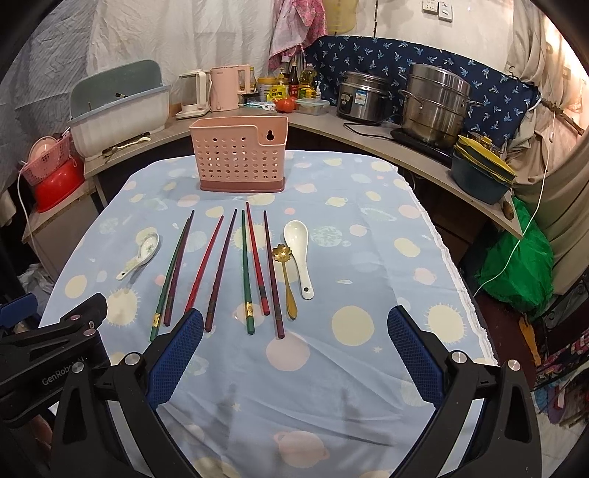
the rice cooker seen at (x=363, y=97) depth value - 0.860 m
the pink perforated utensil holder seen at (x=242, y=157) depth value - 0.404 m
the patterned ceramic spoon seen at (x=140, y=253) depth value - 0.316 m
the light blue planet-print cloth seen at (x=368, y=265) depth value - 0.324 m
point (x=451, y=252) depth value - 0.761 m
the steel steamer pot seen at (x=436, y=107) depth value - 0.603 m
